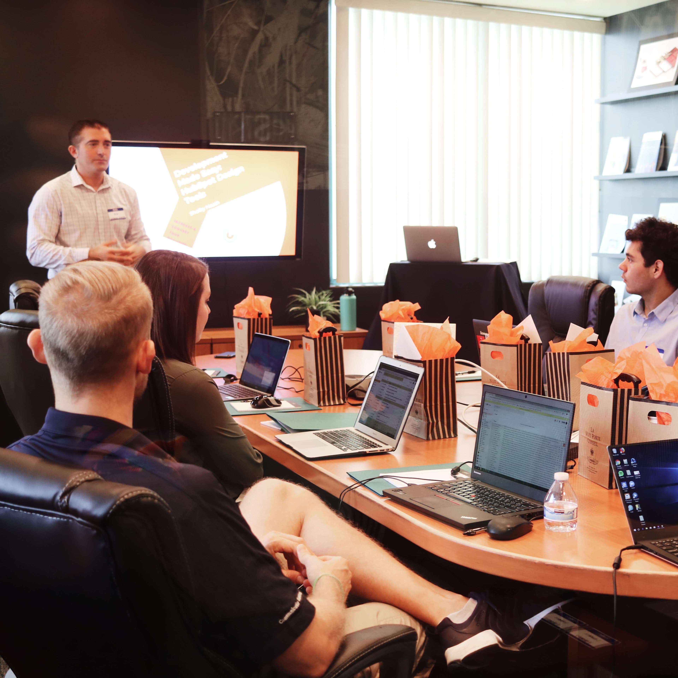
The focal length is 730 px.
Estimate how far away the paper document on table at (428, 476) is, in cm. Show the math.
Opposite edges: (384, 480), (470, 474)
Actual span ≈ 21.5 cm
Span in pixels = sqrt((470 - 384)^2 + (480 - 474)^2) = 86 px
Distance from the camera = focal length * actual span / span in pixels = 730 * 21.5 / 86 = 182.5 cm
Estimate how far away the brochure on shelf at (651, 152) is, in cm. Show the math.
Opposite edges: (657, 131), (646, 172)
Actual span ≈ 33.1 cm
Span in pixels = sqrt((657 - 646)^2 + (172 - 131)^2) = 42 px
Distance from the camera = focal length * actual span / span in pixels = 730 * 33.1 / 42 = 575.3 cm
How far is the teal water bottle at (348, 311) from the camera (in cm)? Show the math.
Opposite edges: (347, 287), (348, 330)
Actual span ≈ 31.2 cm
Span in pixels = sqrt((348 - 347)^2 + (330 - 287)^2) = 43 px
Distance from the camera = focal length * actual span / span in pixels = 730 * 31.2 / 43 = 529.7 cm
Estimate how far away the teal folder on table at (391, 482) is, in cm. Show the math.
Opposite edges: (352, 478), (470, 468)
Actual span ≈ 30.0 cm
Span in pixels = sqrt((470 - 352)^2 + (478 - 468)^2) = 118 px
Distance from the camera = focal length * actual span / span in pixels = 730 * 30.0 / 118 = 185.6 cm
